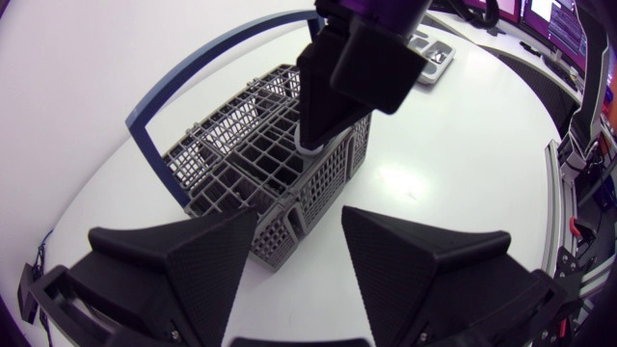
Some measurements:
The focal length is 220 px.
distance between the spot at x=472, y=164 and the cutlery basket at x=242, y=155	35.2 cm
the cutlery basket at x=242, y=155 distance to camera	19.1 cm
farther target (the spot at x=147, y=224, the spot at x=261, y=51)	The spot at x=261, y=51
